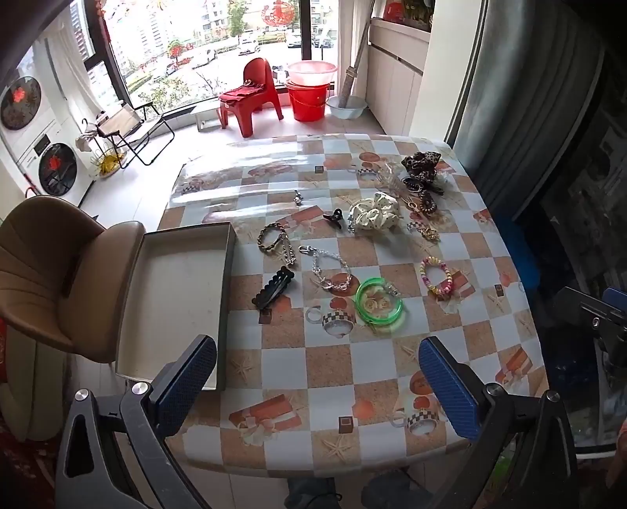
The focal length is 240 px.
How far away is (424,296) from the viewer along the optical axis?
1.245 ft

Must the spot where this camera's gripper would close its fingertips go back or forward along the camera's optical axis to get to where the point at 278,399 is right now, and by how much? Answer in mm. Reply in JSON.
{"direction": "forward", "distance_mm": 177}

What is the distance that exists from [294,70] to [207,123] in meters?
0.930

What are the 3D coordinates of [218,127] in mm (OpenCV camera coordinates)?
(-842, -1208, 1707)

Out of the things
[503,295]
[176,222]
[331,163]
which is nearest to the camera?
[503,295]

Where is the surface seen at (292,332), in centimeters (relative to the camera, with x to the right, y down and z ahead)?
(-3.5, 9.8, 35.7)

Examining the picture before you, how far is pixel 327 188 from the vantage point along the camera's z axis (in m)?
0.500

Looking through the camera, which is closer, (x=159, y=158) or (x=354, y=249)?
(x=354, y=249)

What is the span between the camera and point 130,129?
1403 millimetres

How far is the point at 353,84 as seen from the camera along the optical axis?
1.542m

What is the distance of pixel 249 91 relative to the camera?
1.384 m

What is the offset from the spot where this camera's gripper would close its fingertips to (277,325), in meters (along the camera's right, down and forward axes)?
(-0.059, 0.054, 0.232)

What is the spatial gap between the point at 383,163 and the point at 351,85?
1.474 m

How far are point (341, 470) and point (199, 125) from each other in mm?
2338

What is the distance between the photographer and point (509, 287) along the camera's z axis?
0.378 m

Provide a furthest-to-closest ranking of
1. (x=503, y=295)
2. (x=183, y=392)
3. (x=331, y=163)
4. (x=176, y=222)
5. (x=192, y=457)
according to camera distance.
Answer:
(x=331, y=163) > (x=176, y=222) > (x=503, y=295) > (x=192, y=457) > (x=183, y=392)

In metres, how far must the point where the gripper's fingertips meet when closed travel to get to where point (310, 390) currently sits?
0.231

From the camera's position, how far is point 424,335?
347mm

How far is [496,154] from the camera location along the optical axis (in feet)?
1.568

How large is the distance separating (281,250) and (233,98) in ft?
5.158

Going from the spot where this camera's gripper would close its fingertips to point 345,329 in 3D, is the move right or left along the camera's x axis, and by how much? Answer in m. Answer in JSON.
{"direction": "right", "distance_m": 0.045}

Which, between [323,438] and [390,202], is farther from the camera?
[390,202]

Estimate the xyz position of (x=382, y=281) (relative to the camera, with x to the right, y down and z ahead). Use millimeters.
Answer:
(108, 22, 385)

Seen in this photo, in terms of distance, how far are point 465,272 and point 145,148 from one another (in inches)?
101.20

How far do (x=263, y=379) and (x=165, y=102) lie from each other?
2562mm

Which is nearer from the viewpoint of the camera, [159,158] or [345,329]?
[345,329]

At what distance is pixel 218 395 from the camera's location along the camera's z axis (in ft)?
1.005
